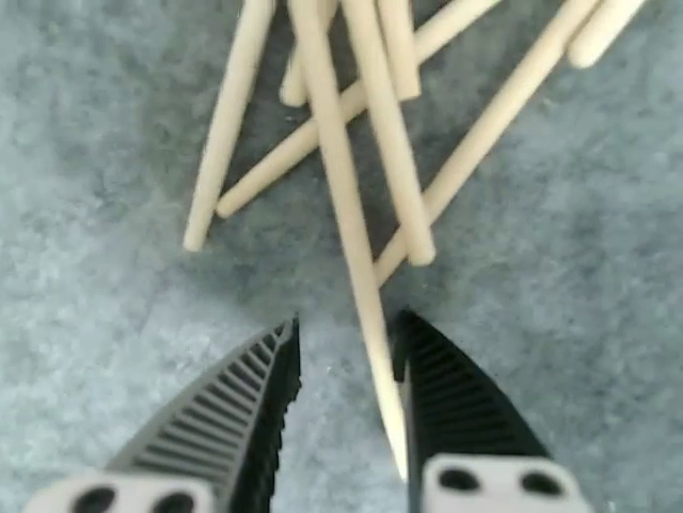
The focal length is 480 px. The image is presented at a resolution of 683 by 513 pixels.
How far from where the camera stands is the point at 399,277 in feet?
0.373

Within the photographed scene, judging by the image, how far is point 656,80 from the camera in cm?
9.4

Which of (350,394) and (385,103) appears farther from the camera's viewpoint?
(350,394)

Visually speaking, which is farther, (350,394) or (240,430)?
(350,394)

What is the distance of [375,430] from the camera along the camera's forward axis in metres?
0.137

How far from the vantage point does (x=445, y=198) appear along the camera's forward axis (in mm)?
103

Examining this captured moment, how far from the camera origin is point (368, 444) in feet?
0.456

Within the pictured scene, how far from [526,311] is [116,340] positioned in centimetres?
10.2

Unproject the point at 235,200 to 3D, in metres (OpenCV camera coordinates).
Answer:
(-0.021, -0.011, 0.105)

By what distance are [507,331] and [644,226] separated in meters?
0.038

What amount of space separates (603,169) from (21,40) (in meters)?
0.119

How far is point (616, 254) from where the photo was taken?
0.111 meters

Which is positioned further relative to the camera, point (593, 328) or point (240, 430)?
point (593, 328)

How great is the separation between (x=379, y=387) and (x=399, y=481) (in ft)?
0.143

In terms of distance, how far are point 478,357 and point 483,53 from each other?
2.83 inches

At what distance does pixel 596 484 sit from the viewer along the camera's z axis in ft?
0.473

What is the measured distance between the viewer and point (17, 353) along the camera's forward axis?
0.404ft

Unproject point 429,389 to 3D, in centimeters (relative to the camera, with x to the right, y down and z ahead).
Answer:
(1.9, 2.7, 9.6)

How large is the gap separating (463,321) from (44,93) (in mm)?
104

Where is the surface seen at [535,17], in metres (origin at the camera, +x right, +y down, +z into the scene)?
(0.038, -0.044, 0.091)

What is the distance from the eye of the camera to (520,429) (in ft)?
0.283
